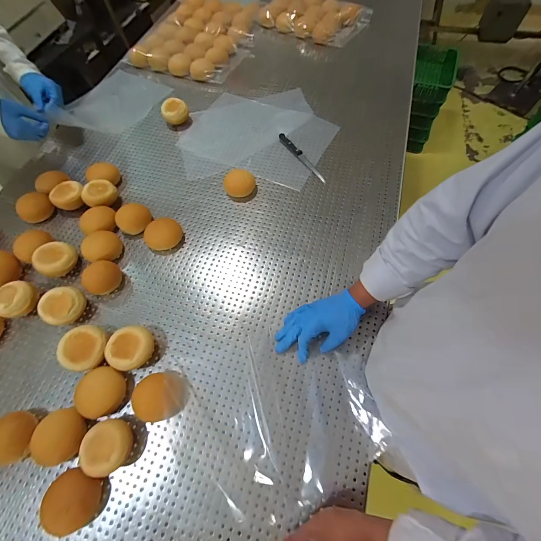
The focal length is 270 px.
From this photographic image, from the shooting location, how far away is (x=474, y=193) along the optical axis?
32.1 centimetres

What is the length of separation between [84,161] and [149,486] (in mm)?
831

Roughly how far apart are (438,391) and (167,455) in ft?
1.46

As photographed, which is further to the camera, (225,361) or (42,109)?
(42,109)

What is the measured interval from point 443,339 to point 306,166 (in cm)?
57.2

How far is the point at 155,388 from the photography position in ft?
1.60

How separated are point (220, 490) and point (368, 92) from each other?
1699 millimetres

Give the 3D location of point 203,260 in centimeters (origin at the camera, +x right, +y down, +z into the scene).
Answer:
(-15.5, -2.4, 61.7)

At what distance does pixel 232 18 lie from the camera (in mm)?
1040

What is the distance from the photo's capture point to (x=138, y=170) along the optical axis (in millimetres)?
778

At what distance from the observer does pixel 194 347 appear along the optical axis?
0.53 metres

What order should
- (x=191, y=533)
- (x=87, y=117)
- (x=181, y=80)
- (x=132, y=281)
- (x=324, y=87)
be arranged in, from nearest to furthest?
1. (x=191, y=533)
2. (x=132, y=281)
3. (x=87, y=117)
4. (x=181, y=80)
5. (x=324, y=87)

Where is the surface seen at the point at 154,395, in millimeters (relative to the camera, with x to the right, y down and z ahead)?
(-211, 227, 482)

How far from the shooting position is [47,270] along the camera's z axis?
562 mm

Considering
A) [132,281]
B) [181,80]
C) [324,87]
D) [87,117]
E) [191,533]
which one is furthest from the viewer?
[324,87]

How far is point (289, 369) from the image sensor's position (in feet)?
1.65

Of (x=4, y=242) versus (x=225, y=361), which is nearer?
(x=225, y=361)

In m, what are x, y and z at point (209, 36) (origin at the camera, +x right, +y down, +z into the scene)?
(-0.233, -0.901, 1.024)

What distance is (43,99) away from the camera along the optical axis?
2.422ft

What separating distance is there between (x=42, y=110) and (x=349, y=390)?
106.4cm

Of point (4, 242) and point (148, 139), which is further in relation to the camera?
point (148, 139)

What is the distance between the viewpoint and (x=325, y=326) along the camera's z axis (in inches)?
18.66

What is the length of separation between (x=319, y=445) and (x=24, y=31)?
1.88 metres
